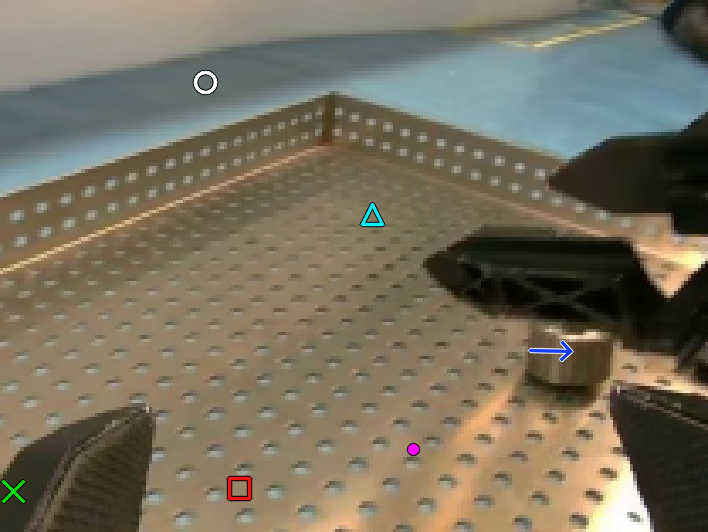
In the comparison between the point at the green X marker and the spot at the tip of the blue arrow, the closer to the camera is the point at the green X marker.
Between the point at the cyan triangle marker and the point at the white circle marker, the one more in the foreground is the point at the cyan triangle marker.
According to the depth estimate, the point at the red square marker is 240 mm from the camera.
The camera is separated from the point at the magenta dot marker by 267 mm.
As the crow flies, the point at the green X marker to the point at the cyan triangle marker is 382 mm.
